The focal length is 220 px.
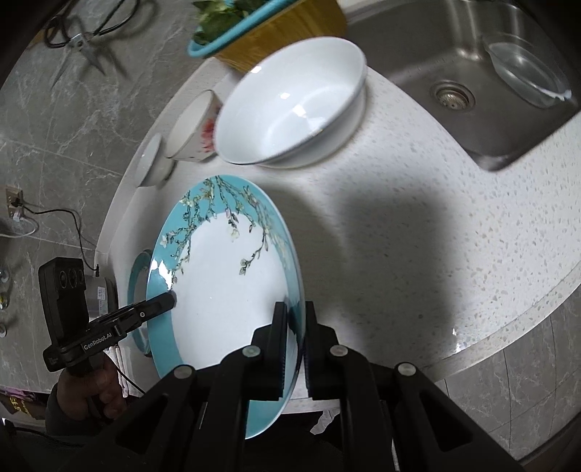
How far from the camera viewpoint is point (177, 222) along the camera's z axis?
0.210 meters

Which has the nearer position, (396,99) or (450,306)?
(450,306)

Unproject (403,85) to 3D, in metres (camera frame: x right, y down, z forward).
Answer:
(0.280, -0.403, 0.385)

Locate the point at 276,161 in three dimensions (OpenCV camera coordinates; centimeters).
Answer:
(-1.1, -6.7, 16.2)

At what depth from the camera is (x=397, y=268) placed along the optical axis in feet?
0.504

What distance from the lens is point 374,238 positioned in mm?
168

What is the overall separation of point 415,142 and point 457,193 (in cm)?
5.8

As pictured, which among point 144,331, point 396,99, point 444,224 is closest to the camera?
point 444,224

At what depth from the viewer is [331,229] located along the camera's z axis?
0.625 feet

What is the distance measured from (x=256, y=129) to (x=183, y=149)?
10.2 cm

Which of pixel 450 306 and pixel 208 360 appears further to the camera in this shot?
pixel 208 360

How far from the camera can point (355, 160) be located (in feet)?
0.608

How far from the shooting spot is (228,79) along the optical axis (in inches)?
14.20

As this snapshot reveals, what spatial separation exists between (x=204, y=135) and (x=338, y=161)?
17.9cm

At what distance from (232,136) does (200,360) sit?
0.757 ft

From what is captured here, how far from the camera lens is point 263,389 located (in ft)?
0.215

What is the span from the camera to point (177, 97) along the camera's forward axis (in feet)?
1.226

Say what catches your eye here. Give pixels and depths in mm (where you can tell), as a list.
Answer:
- sink [472, 73]
- big white bowl [291, 105]: 236 mm
